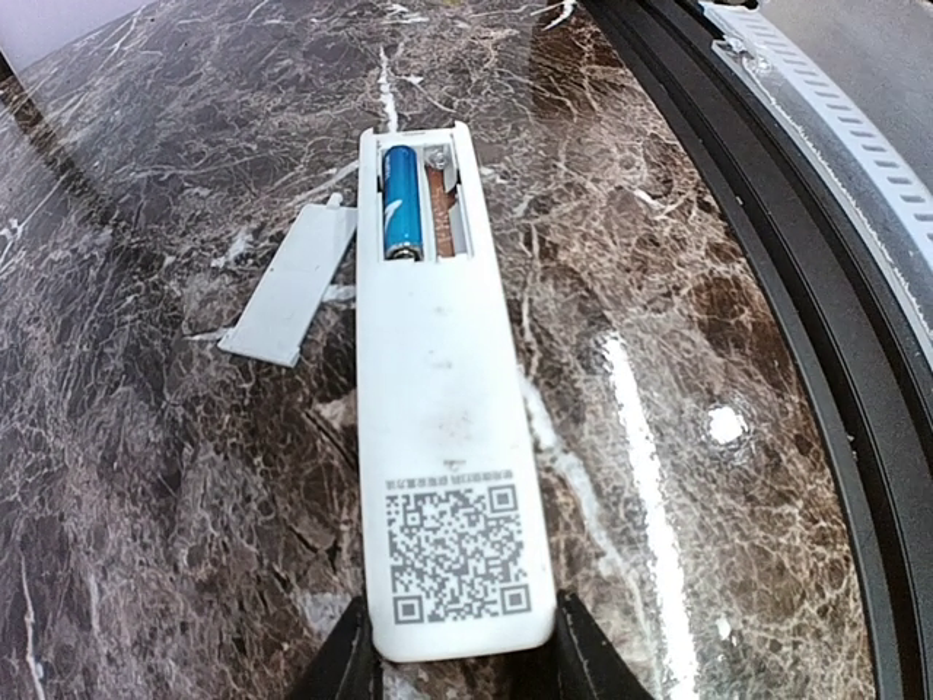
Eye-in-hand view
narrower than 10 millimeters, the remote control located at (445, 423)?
No.
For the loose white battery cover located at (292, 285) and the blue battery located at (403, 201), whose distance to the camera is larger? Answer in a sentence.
As for the loose white battery cover located at (292, 285) and the blue battery located at (403, 201), the farther away is the loose white battery cover.
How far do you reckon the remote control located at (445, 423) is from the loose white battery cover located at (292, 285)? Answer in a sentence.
Between the remote control located at (445, 423) and the loose white battery cover located at (292, 285), the distance is 78 millimeters.
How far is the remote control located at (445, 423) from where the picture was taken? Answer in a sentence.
Looking through the camera, the remote control located at (445, 423) is about 98 millimeters away.
